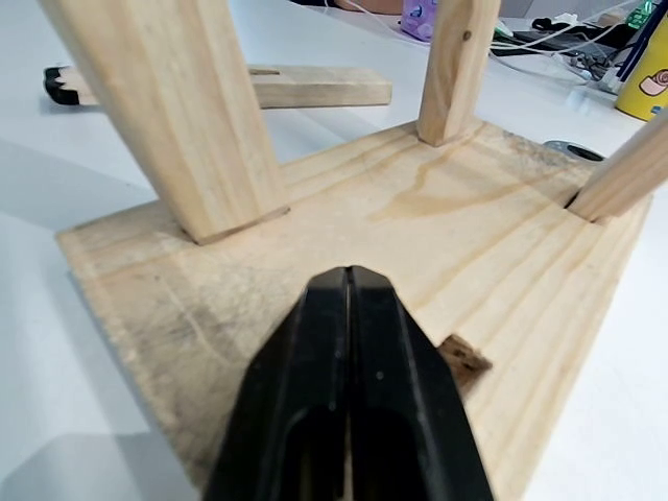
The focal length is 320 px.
Of the surface at (115, 82) and the surface at (42, 330), the camera is closer to the surface at (115, 82).
The 3D distance between the surface at (256, 176) and the surface at (42, 330) comes to 8.6 cm.
In this image, the depth of the surface at (30, 413) is roughly 8.7 cm.
Looking at the surface at (116, 84) and the surface at (256, 176), the one further back is the surface at (256, 176).
distance from the surface at (116, 84) to the surface at (30, 413) is roughly 9.3 cm
In camera coordinates, the surface at (562, 330) has a depth of 11.1 cm.
